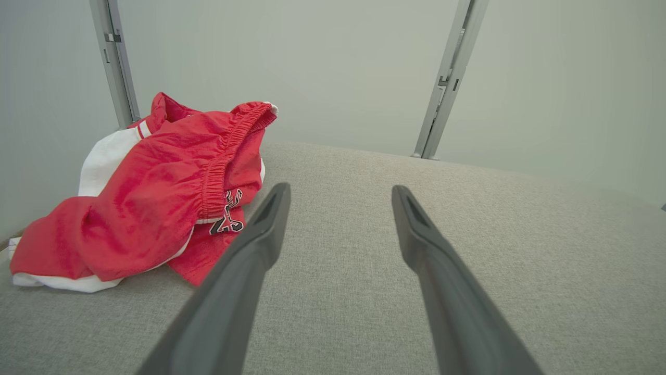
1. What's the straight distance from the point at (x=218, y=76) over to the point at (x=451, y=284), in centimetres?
Approx. 90.7 cm
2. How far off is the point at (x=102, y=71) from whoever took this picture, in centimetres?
Approx. 64.3 cm
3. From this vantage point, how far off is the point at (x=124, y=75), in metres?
Approx. 0.783 m
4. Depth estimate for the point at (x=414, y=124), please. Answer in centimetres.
Approx. 84.6 cm
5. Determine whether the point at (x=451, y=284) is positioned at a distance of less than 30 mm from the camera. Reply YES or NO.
NO
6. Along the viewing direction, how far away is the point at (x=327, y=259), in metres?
Approx. 0.265 m
